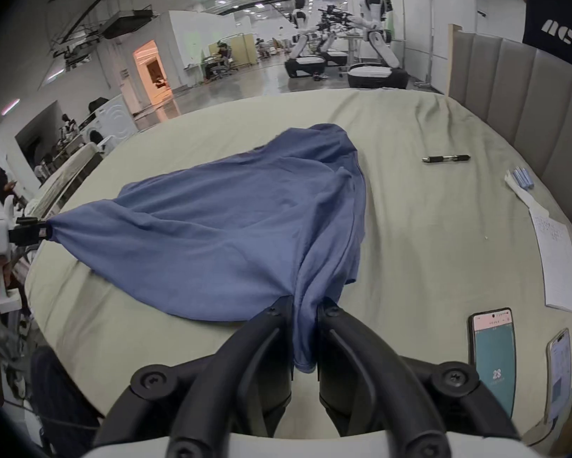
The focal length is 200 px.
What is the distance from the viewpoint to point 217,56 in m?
4.705

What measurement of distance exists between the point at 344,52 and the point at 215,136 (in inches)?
192.21

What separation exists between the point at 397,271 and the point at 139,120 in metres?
6.515

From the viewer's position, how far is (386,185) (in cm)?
30.3

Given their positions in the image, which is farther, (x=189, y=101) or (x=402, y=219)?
(x=189, y=101)

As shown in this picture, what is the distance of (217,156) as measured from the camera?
464 millimetres

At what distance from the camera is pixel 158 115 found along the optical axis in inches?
146.29

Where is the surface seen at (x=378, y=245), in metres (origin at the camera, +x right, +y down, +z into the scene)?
(0.120, 0.023, 0.243)

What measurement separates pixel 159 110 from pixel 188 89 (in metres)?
1.760

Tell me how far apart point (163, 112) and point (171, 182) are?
17.078ft

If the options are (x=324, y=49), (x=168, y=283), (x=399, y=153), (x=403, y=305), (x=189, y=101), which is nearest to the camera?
(x=403, y=305)

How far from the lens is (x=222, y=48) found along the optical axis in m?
4.481

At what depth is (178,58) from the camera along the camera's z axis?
14.139ft

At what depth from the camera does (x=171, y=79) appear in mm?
4873

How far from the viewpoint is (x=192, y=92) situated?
4482 mm

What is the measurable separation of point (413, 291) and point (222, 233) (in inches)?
10.22

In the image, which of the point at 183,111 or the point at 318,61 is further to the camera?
the point at 183,111

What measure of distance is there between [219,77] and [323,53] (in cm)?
364.7

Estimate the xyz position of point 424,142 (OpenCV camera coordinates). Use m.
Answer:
(0.321, -0.201, 0.365)

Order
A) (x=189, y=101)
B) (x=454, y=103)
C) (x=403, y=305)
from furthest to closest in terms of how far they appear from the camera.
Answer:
(x=189, y=101) > (x=454, y=103) > (x=403, y=305)

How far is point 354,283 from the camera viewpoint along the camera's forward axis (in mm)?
221

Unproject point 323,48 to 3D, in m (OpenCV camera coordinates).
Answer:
(0.749, -4.011, 3.208)

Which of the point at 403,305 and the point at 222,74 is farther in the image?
the point at 222,74
